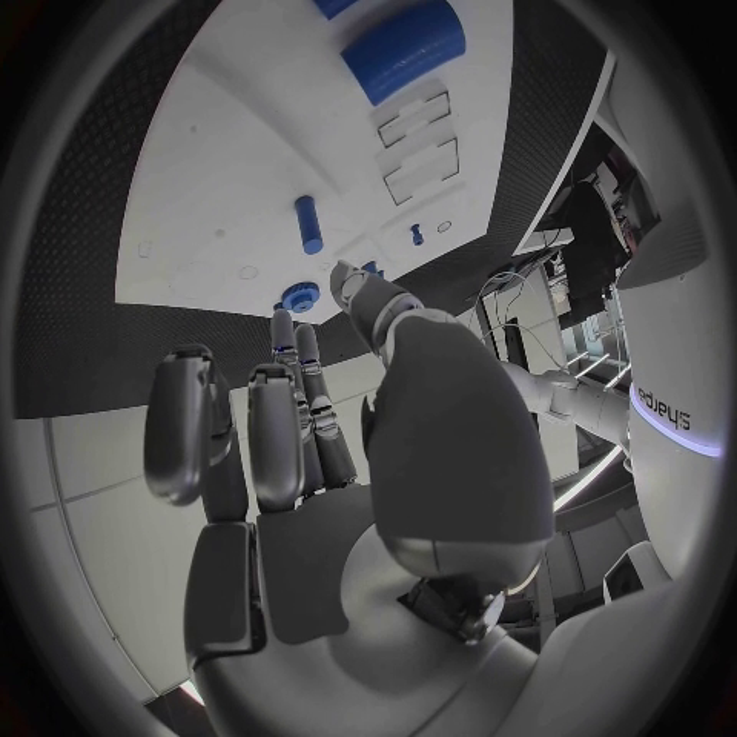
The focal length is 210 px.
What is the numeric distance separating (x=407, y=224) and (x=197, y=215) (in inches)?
8.98

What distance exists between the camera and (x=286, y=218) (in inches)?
6.60

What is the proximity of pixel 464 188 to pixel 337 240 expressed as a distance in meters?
0.162

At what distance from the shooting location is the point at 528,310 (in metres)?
1.124

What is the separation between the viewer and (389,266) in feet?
1.060

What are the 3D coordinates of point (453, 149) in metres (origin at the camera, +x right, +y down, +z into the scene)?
(0.074, -0.142, 0.124)

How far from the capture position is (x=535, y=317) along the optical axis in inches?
43.60

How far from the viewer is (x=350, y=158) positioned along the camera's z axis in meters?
0.134

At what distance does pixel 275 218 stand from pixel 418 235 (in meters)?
0.166

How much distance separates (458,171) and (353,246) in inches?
5.63

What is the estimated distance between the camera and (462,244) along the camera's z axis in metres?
0.339

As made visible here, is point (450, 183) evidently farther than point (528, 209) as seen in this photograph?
No

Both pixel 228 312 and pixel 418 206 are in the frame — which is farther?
pixel 228 312

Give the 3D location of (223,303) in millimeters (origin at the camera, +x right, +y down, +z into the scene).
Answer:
(-198, -71, 246)

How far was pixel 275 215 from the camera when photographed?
6.29 inches

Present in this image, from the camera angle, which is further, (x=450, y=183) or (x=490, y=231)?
(x=490, y=231)

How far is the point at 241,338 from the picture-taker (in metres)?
0.386
